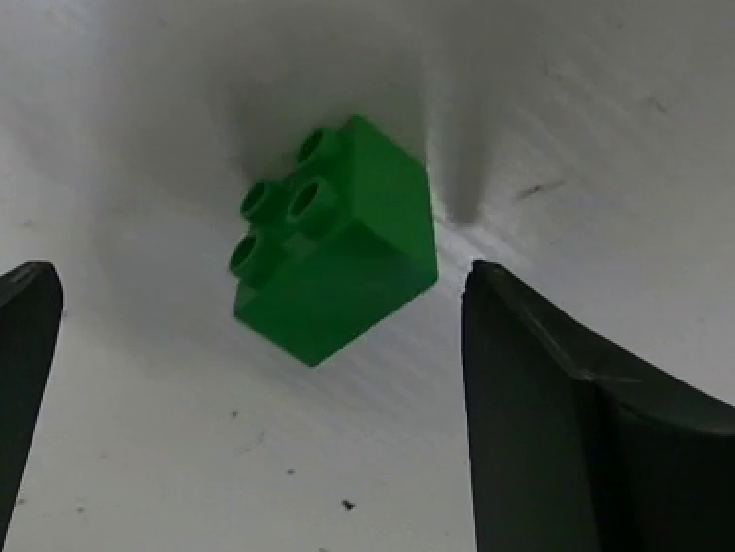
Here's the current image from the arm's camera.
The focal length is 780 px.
Give your best guess for how wide the dark green lego at (x=335, y=251) is. Answer in cm. No need to be exact. 5 cm
